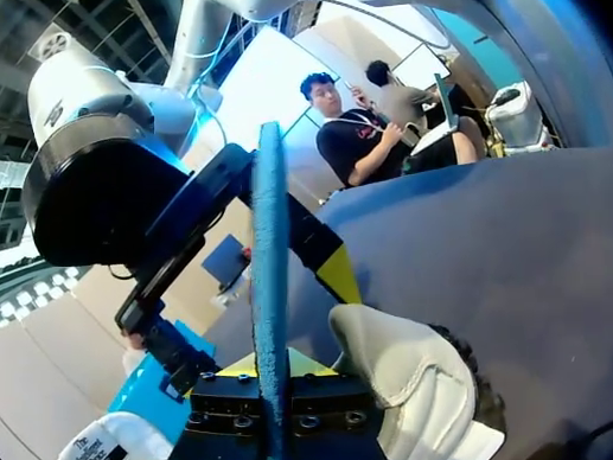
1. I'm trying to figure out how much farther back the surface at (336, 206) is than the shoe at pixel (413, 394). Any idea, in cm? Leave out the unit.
73.6
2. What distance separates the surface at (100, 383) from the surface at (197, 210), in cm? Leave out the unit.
225.7
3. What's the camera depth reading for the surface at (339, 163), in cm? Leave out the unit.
128.2
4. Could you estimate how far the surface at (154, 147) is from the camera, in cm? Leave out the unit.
9.5
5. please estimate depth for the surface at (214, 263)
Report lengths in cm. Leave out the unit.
161.6
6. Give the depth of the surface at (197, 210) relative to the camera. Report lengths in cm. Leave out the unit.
11.7
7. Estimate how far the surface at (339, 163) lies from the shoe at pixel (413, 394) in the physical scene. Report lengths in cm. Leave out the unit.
128.7
